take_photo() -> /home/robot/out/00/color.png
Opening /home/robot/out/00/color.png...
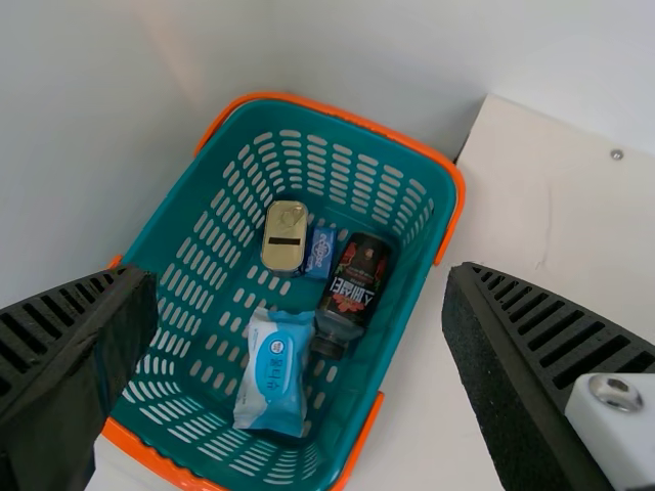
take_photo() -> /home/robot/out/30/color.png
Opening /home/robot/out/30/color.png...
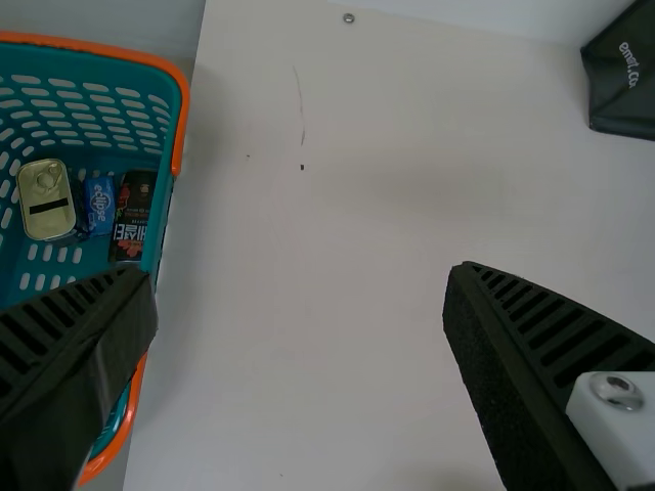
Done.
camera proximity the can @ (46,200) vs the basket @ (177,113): basket
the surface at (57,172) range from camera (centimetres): 48
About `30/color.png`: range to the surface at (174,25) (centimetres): 53
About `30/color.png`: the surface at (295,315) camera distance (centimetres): 39
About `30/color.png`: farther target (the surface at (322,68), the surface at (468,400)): surface at (322,68)
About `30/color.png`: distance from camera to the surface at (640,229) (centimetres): 47
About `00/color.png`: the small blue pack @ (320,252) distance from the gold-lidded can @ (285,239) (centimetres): 5
